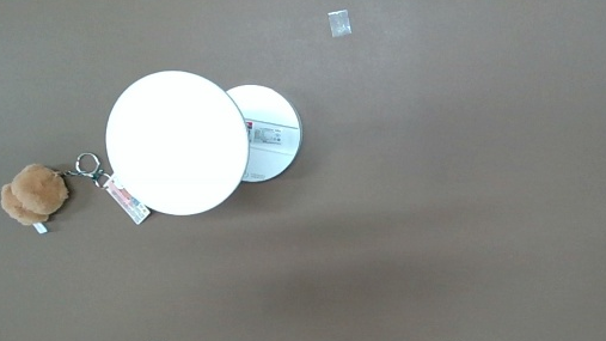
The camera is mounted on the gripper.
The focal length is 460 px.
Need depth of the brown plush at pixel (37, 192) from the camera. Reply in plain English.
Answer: The depth is 57.0 centimetres.
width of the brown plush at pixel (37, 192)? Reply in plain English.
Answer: Roughly 7.7 centimetres.
